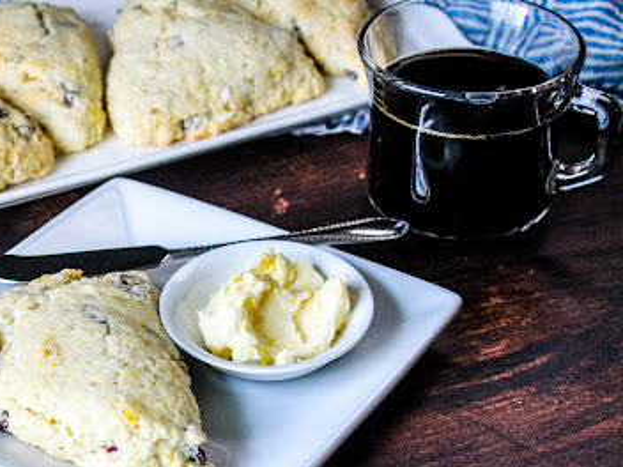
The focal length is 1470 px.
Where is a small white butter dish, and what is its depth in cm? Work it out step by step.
Pixel: (241, 260)
Edges: (161, 301), (374, 306)
Apparent size = √((374 − 161)² + (306 − 301)²) = 213 px
Actual size ≈ 7.7 cm
Depth = focal length × actual size ÷ apparent size = 1470 × 7.7 ÷ 213 = 53.1 cm
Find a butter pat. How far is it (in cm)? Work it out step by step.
Pixel: (275, 313)
Edges: (199, 328), (347, 298)
Apparent size = √((347 − 199)² + (328 − 298)²) = 151 px
Actual size ≈ 5.2 cm
Depth = focal length × actual size ÷ apparent size = 1470 × 5.2 ÷ 151 = 50.6 cm
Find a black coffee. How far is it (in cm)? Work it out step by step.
Pixel: (461, 145)
Edges: (430, 52), (489, 236)
Apparent size = √((489 − 430)² + (236 − 52)²) = 193 px
Actual size ≈ 7.5 cm
Depth = focal length × actual size ÷ apparent size = 1470 × 7.5 ÷ 193 = 57.1 cm
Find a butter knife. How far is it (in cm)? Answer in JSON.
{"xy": [161, 253], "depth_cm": 56.2}
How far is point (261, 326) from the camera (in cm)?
50.8
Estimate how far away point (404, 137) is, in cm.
57.0
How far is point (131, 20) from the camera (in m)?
0.706
